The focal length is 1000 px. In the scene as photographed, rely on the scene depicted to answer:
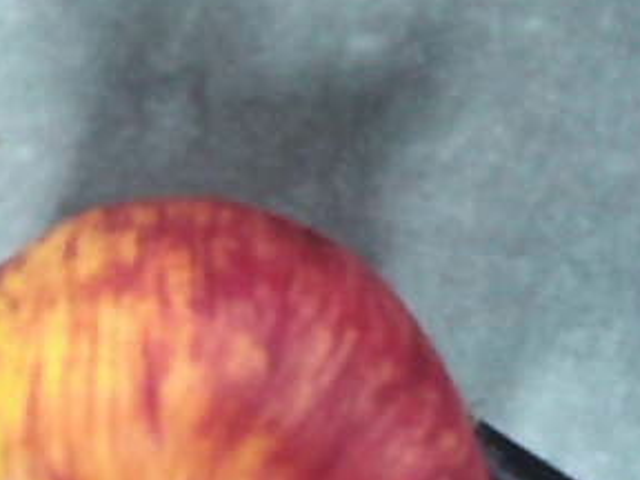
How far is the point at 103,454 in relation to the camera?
0.283 ft

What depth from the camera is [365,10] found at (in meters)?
0.149

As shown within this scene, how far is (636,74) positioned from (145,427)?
0.097 metres

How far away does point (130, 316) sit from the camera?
91mm

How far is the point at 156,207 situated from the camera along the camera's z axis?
10.3 centimetres

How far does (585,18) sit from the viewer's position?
5.91 inches

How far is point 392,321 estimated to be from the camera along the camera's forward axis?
103 millimetres

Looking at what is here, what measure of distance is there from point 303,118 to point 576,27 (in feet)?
0.133

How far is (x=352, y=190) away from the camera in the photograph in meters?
0.153

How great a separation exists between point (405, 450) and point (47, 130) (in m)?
0.082

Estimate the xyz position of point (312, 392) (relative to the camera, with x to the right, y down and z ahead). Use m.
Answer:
(-0.001, 0.014, 0.092)

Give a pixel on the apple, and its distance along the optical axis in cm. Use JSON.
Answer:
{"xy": [181, 476], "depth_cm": 8.7}

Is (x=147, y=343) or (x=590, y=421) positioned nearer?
(x=147, y=343)

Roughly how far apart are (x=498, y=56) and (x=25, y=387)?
9.1 cm

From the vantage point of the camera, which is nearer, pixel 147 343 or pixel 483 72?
pixel 147 343

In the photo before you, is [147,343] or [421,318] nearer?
[147,343]

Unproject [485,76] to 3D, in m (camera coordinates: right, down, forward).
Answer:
(0.024, -0.024, 0.151)

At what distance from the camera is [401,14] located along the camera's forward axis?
14.9 centimetres
